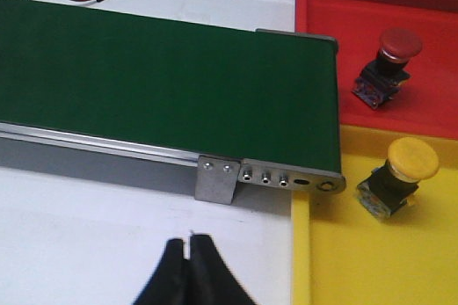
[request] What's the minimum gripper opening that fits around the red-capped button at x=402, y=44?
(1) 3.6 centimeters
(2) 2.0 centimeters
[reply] (1)
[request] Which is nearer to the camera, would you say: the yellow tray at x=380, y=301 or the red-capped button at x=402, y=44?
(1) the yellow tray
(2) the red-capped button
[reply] (1)
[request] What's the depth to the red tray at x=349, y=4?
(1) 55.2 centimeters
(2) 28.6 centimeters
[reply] (1)
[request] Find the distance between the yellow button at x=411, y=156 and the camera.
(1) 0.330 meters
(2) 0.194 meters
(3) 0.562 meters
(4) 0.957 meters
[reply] (1)
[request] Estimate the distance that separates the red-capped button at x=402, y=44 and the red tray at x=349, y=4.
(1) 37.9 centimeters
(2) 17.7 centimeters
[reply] (2)
